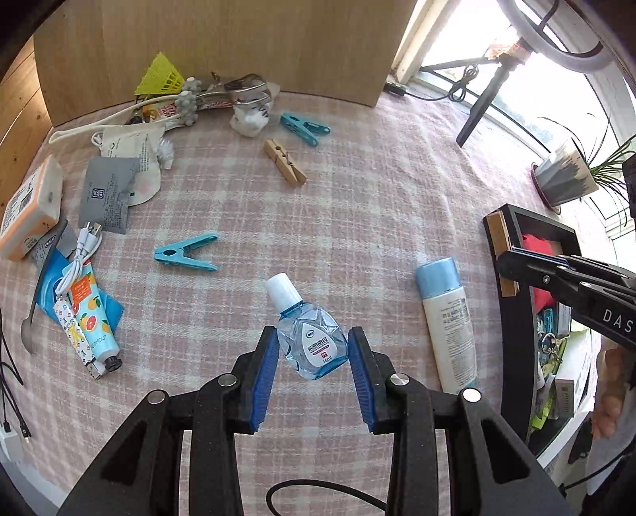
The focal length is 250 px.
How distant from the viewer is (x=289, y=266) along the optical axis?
0.592 ft

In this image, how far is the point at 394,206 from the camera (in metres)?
0.223

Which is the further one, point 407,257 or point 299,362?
point 407,257

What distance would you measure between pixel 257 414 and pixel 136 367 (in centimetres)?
12.9

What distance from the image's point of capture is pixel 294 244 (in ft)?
0.613

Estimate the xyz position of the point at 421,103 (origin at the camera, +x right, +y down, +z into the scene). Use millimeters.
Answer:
(164, -255, 291)

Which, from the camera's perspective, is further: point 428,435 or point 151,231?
point 151,231

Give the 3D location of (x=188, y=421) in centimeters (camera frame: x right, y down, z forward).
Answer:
(-4.2, 5.1, 6.0)

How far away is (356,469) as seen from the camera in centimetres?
14.9

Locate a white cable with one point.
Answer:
(82, 254)

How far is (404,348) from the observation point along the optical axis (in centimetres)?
18.5

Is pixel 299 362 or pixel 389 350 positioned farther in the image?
pixel 389 350

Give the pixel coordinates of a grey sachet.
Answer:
(107, 195)

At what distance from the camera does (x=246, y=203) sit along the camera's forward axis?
0.187 metres

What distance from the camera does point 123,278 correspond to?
0.470ft

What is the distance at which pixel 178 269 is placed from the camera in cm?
15.9

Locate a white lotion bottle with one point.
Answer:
(449, 326)

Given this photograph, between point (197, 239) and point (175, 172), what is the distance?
2.94 inches

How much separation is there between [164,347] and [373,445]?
178 millimetres

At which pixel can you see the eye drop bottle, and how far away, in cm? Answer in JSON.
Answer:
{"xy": [310, 337], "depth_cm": 11.5}

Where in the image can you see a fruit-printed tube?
[90,322]

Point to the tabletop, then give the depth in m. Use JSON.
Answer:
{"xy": [398, 199], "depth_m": 0.227}

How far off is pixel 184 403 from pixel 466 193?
327 millimetres
